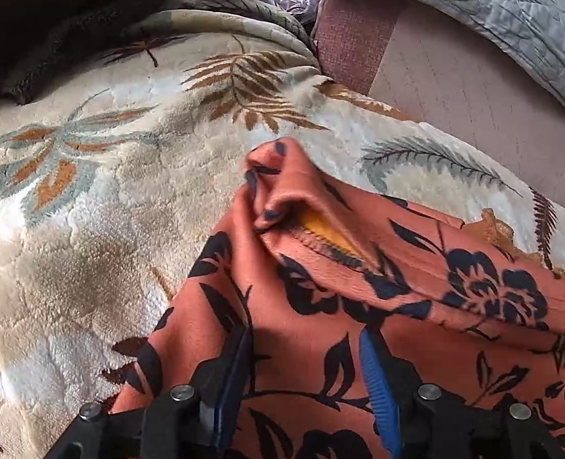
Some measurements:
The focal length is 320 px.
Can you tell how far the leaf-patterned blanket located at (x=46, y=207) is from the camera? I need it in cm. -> About 14.1cm.
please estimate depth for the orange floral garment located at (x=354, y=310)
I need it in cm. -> About 13.6cm.
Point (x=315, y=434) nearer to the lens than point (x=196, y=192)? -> Yes.
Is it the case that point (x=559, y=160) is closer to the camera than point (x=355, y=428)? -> No.
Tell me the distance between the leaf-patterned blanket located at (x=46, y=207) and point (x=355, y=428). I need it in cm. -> About 19.1cm.
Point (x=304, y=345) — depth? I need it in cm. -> About 12.4cm.
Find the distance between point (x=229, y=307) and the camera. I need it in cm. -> About 12.4cm.
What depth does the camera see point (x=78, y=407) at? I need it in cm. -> About 9.8cm.
